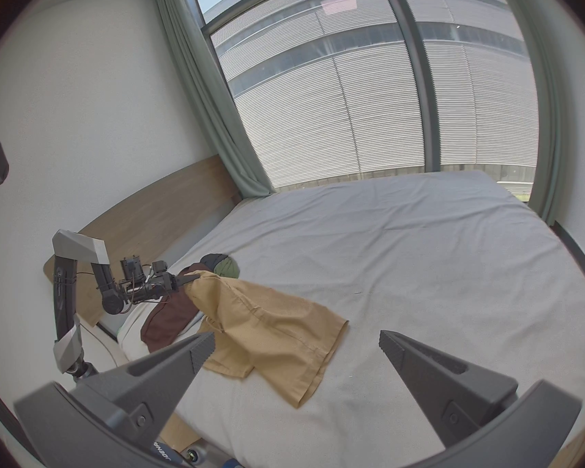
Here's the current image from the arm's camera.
The point at (230, 208) and the point at (319, 326): which of them is farther from the lens? Use a full sentence. Of the point at (230, 208) and the point at (319, 326), the one farther from the camera is the point at (230, 208).
what is distance of the point at (257, 221) to the camera
Use a full sentence. The picture puts the point at (257, 221) at a depth of 1093 mm.
Say how far the point at (210, 195) is from the point at (319, 326). Use a full sentence. The point at (319, 326) lies at a distance from the point at (210, 195) of about 1323 mm.
Given the point at (184, 139) and the point at (232, 326), return the one closer to the camera. Use a full sentence. Measured from the camera, the closer of the point at (184, 139) and the point at (232, 326) is the point at (232, 326).
Is the point at (210, 195) more distant from the camera than 600 mm? yes
